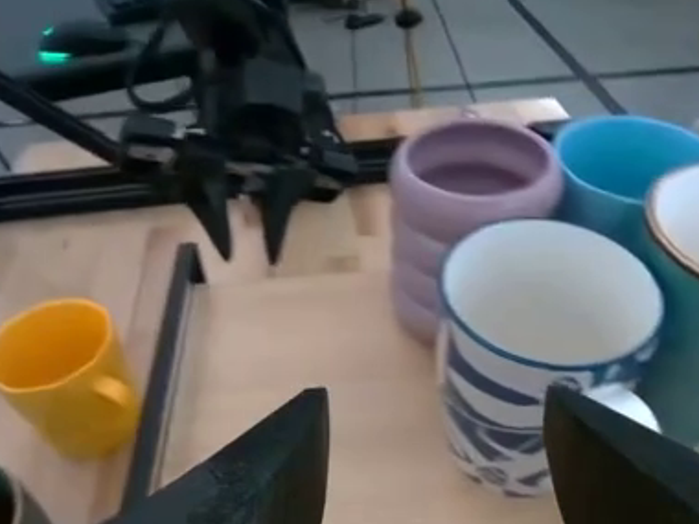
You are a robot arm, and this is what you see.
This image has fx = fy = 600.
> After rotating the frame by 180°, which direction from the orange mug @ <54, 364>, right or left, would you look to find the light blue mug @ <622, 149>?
left
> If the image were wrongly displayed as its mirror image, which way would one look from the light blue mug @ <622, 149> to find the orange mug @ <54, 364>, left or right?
right
